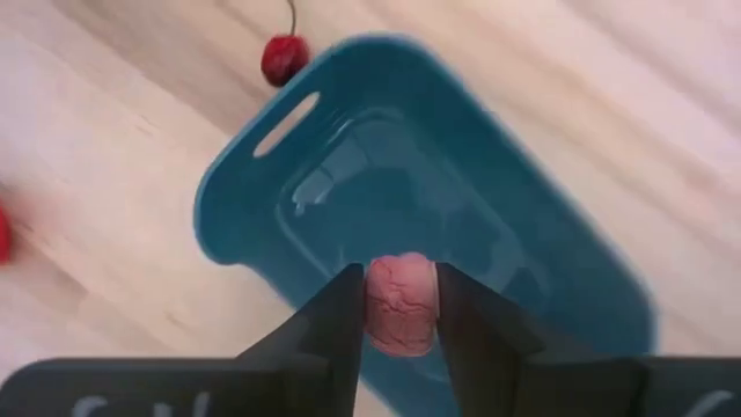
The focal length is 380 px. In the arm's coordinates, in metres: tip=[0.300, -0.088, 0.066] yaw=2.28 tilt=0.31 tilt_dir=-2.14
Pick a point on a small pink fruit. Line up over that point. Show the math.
Small pink fruit: pixel (401, 304)
Going straight down, the gripper lands at: (404, 275)
Offset right in the image ≈ 0.000 m
Offset up in the image ≈ -0.004 m
Image right, in the arm's axes = (cos(yaw), sin(yaw)) = (cos(2.28), sin(2.28)) = (-0.651, 0.759)
Image up, in the arm's axes = (-sin(yaw), cos(yaw)) = (-0.759, -0.651)
Move = offset right × image right + offset up × image up = 0.000 × (-0.651, 0.759) + (-0.004) × (-0.759, -0.651) = (0.003, 0.003) m
Goal = tip + move = (0.300, -0.088) + (0.003, 0.003) = (0.303, -0.085) m
Distance to move = √(0.003² + 0.003²) = 0.004 m
Lined up before the move (within 0.02 m)? 0.004 < 0.02, so yes
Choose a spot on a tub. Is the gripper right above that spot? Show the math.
Tub: pixel (349, 162)
Going straight down, the gripper lands at: (404, 275)
Offset right in the image ≈ -0.026 m
Offset up in the image ≈ 0.037 m
Image right, in the arm's axes = (cos(yaw), sin(yaw)) = (cos(2.28), sin(2.28)) = (-0.651, 0.759)
Image up, in the arm's axes = (-sin(yaw), cos(yaw)) = (-0.759, -0.651)
Move = offset right × image right + offset up × image up = -0.026 × (-0.651, 0.759) + 0.037 × (-0.759, -0.651) = (-0.011, -0.044) m
Goal = tip + move = (0.300, -0.088) + (-0.011, -0.044) = (0.289, -0.132) m
Distance to move = √((-0.011)² + (-0.044)²) = 0.045 m
Lined up (within 0.02 m)? 0.045 ≥ 0.02, so no
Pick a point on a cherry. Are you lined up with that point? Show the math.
Cherry: pixel (284, 57)
Going straight down, the gripper lands at: (404, 275)
Offset right in the image ≈ -0.053 m
Offset up in the image ≈ 0.082 m
Image right, in the arm's axes = (cos(yaw), sin(yaw)) = (cos(2.28), sin(2.28)) = (-0.651, 0.759)
Image up, in the arm's axes = (-sin(yaw), cos(yaw)) = (-0.759, -0.651)
Move = offset right × image right + offset up × image up = -0.053 × (-0.651, 0.759) + 0.082 × (-0.759, -0.651) = (-0.028, -0.094) m
Goal = tip + move = (0.300, -0.088) + (-0.028, -0.094) = (0.272, -0.182) m
Distance to move = √((-0.028)² + (-0.094)²) = 0.098 m
Lined up (within 0.02 m)? 0.098 ≥ 0.02, so no
